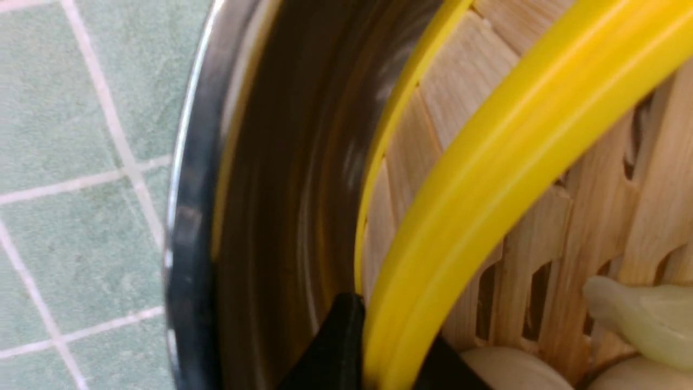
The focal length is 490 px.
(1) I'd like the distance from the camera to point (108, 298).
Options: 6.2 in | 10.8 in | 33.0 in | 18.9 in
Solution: 6.2 in
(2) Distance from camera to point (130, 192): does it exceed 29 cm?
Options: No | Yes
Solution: No
